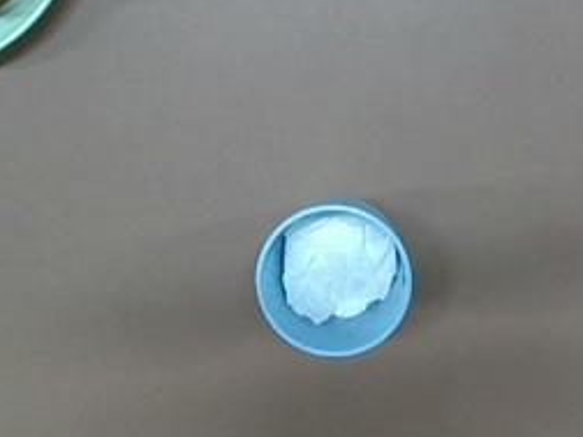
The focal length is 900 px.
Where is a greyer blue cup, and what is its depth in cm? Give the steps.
Location: (357, 336)
Endpoints: (255, 279), (410, 279)
Size in pixels = 410 - 255 = 155 px
True size ≈ 8.6 cm
Distance from the camera = focal length · true size / size in pixels = 900 · 8.6 / 155 = 49.9 cm
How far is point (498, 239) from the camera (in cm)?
55.4
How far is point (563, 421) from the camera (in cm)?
57.1
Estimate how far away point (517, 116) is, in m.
0.543
